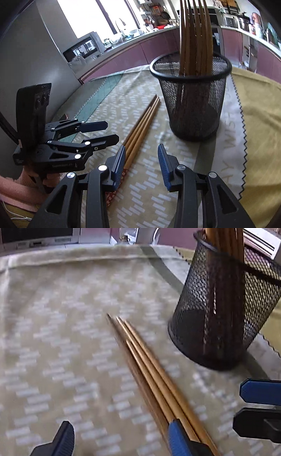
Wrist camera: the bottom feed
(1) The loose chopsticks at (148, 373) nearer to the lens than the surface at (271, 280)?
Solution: No
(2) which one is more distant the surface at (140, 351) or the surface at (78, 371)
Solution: The surface at (140, 351)
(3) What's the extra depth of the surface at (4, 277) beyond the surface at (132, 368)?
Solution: 0.045 metres
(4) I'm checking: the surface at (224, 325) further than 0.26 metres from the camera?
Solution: No
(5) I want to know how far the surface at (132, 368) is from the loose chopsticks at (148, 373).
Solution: 0.012 metres
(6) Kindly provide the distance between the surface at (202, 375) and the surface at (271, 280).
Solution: 0.096 metres
